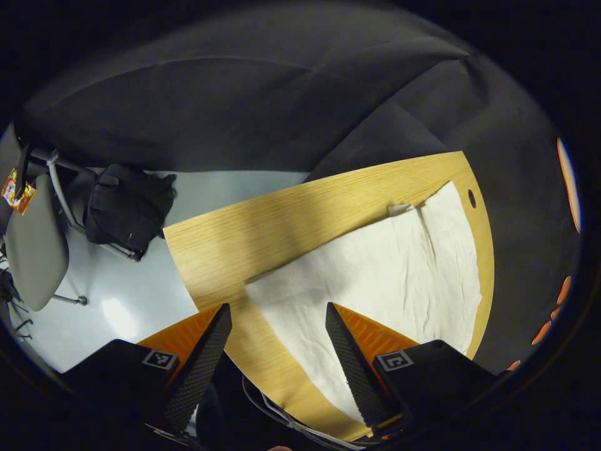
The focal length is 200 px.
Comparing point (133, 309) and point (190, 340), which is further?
point (133, 309)

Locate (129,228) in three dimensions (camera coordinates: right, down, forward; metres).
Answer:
(-0.603, 0.011, 0.520)

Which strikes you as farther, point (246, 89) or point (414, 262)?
point (246, 89)

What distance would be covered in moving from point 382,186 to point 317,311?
0.195 m

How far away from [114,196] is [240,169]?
0.561 m

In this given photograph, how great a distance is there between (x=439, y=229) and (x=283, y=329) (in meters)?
0.292

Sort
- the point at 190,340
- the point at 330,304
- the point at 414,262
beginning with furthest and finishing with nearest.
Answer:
1. the point at 414,262
2. the point at 330,304
3. the point at 190,340

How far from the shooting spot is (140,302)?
66.1cm

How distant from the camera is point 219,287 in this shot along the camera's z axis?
154 mm

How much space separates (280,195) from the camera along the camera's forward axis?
191 mm

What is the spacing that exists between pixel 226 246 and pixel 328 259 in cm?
9.9

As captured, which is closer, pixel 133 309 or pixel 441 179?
pixel 441 179

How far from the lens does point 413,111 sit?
1.366 ft

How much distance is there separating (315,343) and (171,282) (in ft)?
2.764

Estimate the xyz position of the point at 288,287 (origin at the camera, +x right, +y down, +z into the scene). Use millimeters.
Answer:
(-10, 65, 175)

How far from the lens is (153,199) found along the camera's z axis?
0.595 metres

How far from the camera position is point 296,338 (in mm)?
166

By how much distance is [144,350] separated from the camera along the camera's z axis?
0.054 meters

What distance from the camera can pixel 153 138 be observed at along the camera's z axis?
1.472 ft

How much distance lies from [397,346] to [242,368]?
154mm

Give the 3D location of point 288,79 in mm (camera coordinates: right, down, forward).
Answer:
(-16, -396, 357)

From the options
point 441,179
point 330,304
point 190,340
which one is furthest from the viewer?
point 441,179

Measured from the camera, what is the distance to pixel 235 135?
22.33 inches
